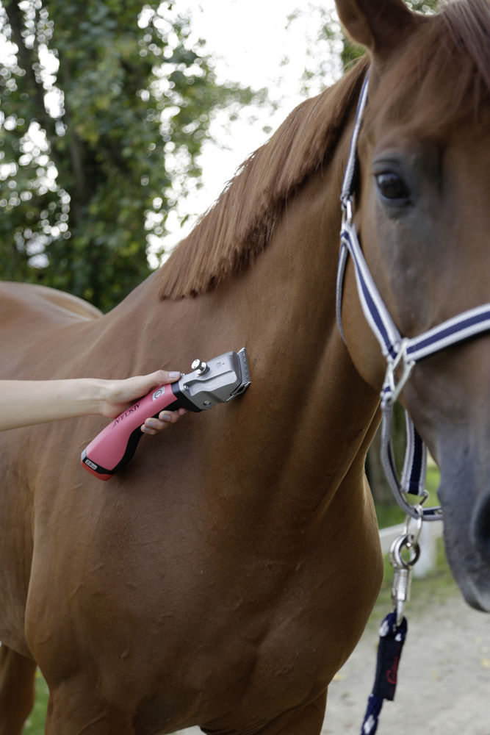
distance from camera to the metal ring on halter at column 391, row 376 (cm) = 144.9
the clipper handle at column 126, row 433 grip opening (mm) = 54
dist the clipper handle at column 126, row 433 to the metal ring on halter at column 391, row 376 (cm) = 49.1
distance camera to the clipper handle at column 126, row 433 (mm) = 1743
